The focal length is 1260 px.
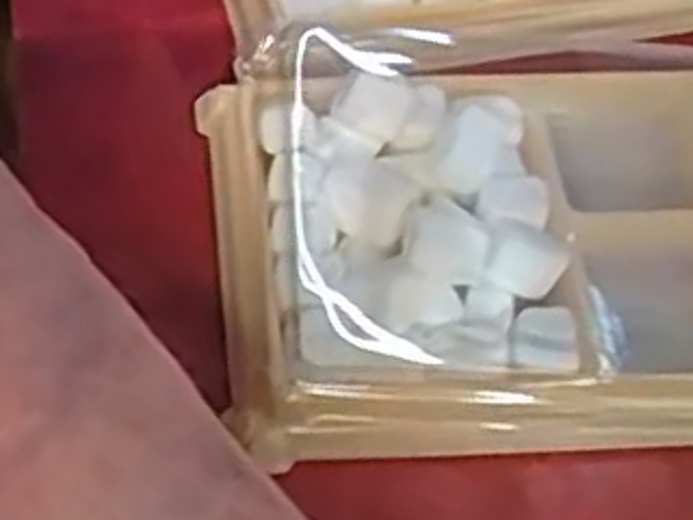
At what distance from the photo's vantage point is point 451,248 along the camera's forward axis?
229 mm

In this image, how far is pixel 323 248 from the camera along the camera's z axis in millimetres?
230

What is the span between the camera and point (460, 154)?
0.24 m

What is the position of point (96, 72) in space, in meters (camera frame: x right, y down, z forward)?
(-0.052, -0.039, 0.259)

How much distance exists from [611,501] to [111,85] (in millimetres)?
126

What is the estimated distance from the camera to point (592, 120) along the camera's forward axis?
0.26 metres

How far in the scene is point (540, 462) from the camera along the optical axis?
229 millimetres

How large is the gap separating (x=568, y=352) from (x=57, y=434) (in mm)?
112

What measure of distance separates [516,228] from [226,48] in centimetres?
7.5

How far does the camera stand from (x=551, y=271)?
0.771 feet

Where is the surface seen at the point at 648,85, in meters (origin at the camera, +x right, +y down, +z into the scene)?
(0.060, -0.035, 0.262)

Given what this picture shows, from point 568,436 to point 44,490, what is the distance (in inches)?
4.50

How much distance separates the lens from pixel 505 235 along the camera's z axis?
0.23 metres

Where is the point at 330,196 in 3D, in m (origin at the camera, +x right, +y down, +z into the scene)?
(-0.003, -0.012, 0.236)

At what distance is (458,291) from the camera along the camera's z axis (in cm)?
23.1

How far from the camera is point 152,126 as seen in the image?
10.05 inches

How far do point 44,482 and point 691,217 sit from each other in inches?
5.94
